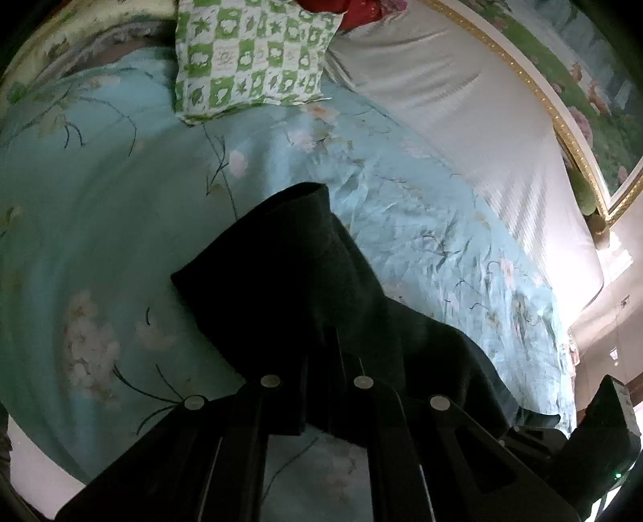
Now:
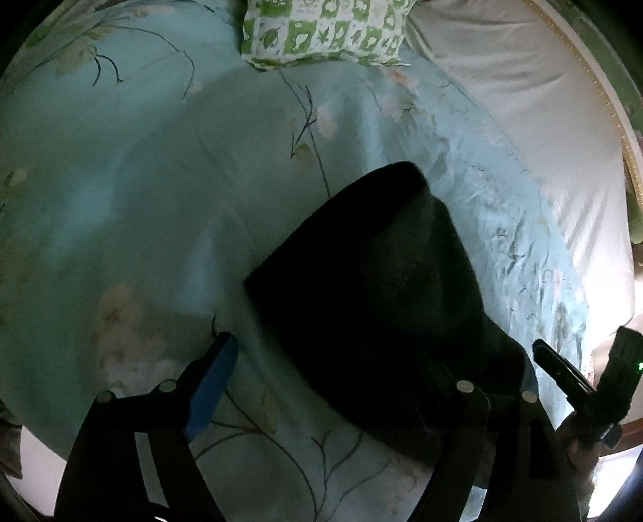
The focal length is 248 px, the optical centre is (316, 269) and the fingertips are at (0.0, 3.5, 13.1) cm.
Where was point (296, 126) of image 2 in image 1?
[210, 170]
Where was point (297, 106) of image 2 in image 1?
[212, 154]
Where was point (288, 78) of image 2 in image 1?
[209, 131]
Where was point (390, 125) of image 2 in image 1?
[301, 157]
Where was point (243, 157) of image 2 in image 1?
[169, 198]
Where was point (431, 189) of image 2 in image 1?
[333, 204]
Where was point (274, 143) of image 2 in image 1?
[193, 185]
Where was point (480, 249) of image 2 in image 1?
[399, 250]
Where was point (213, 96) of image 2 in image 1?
[150, 152]
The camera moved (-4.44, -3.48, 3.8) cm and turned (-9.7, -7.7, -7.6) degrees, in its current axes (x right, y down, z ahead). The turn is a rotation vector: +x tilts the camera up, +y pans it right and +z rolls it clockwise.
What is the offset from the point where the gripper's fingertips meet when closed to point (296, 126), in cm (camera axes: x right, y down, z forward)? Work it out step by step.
Match in image 1: (210, 170)
Lens distortion: too large to triangulate
Depth by eye ~ 17.1 cm
Right of the camera ~ -1.5 cm
Down from the camera ~ -11.2 cm
From the fingertips = (right, down, depth) - fingertips = (-1.5, -11.2, 17.1) - (0.0, 3.5, 13.1) = (-1.5, -14.7, 4.0) cm
Between the fingers? no
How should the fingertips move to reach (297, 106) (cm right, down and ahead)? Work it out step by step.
Match in image 1: (212, 154)
Lens distortion: too large to triangulate
Depth by eye ~ 17.6 cm
Right of the camera ~ -1.5 cm
Down from the camera ~ -13.7 cm
From the fingertips = (right, down, depth) - fingertips = (-1.5, -13.7, 17.6) - (0.0, 3.5, 13.1) = (-1.5, -17.2, 4.5) cm
Between the fingers? no
